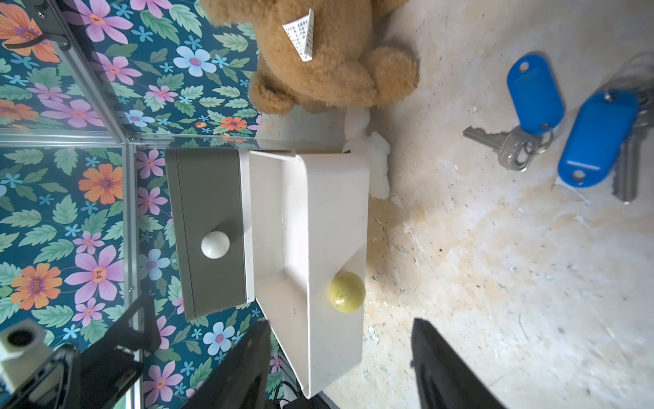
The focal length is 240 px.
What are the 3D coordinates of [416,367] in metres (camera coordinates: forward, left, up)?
(0.093, -0.035, -0.060)

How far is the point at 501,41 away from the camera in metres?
0.159

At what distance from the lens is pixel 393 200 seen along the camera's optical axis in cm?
26.6

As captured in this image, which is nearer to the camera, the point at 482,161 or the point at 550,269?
the point at 550,269

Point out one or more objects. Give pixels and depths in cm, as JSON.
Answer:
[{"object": "yellow knob", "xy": [346, 292], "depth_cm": 18.0}, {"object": "white knob", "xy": [215, 245], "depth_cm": 27.2}]

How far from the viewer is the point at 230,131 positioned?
866 millimetres

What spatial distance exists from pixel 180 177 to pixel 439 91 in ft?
0.874

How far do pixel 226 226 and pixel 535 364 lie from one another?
30.6 centimetres

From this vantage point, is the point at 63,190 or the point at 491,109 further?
the point at 63,190

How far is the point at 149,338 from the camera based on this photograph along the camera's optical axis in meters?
0.328

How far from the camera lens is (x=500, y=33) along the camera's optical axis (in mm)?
159

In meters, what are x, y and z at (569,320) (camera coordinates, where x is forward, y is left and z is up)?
(0.142, -0.150, -0.067)

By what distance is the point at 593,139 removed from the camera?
12.2cm

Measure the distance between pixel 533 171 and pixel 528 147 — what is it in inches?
0.60

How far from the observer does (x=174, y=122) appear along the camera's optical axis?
0.769 meters

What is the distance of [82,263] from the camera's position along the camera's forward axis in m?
0.687

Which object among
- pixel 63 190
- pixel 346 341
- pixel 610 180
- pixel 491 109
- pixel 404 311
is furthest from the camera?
pixel 63 190

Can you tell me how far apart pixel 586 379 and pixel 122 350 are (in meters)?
0.479
